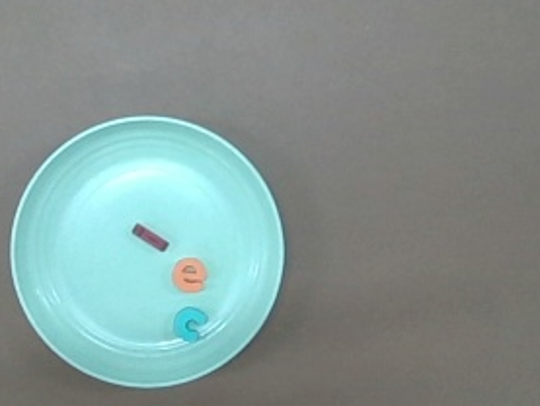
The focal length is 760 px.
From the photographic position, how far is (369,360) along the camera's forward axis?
0.592 m

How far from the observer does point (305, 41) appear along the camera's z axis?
57.4 centimetres

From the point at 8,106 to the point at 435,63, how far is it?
32.4 centimetres

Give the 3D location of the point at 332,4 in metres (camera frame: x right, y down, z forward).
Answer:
(0.046, -0.149, 0.575)

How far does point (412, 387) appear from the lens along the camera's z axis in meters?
0.597

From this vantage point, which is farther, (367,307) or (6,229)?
(367,307)

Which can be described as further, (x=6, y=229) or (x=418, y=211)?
(x=418, y=211)

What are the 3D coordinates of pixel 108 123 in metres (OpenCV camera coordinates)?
(-0.116, -0.056, 0.534)

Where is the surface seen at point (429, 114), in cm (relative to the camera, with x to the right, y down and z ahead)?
(12.1, -6.8, 58.9)

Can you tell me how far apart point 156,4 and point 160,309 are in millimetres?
227

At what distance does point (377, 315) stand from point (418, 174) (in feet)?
0.368

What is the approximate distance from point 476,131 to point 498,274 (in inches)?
4.39

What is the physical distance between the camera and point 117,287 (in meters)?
0.557

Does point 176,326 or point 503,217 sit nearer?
point 176,326

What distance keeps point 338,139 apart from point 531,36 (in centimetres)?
16.9

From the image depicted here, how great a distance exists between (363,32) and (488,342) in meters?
0.258

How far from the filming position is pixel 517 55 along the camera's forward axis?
59.5 cm

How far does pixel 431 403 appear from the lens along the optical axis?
0.600 meters

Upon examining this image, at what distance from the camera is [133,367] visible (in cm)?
55.1

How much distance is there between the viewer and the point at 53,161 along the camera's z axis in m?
0.533

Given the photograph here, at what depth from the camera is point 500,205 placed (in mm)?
599
